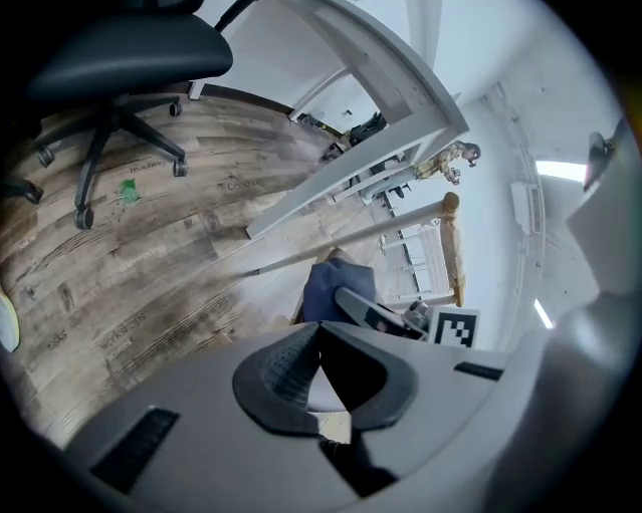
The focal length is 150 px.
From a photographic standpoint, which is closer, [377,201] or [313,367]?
[313,367]

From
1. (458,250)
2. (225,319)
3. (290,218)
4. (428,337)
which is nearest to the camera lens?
(428,337)

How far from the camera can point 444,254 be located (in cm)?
34.7

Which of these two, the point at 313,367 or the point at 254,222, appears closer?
the point at 313,367

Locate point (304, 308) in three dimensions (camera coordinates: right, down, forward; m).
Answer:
(-0.024, 0.080, 0.226)

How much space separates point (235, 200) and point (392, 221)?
0.642 meters

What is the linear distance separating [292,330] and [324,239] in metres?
0.965

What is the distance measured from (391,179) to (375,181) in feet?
2.481

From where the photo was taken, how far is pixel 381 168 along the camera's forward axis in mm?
1400

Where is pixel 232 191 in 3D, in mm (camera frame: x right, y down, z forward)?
(-402, -296, 598)

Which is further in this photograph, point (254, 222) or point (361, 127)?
point (361, 127)

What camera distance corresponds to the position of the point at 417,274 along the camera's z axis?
350.0cm

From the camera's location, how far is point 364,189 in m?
1.847

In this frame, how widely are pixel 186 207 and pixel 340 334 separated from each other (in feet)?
2.163

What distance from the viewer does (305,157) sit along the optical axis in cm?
113.9

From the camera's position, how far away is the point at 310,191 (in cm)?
38.1

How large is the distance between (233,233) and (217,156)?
1.335 feet

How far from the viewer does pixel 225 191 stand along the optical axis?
1.872 ft

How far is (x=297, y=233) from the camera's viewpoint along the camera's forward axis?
0.862 metres

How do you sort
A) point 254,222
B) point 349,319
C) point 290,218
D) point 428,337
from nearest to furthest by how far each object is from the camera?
point 428,337 → point 349,319 → point 254,222 → point 290,218

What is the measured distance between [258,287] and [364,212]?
5.433 ft

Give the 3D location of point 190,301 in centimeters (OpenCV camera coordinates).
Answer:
(-42.8, 15.3, 39.7)

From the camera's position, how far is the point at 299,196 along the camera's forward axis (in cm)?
40.4
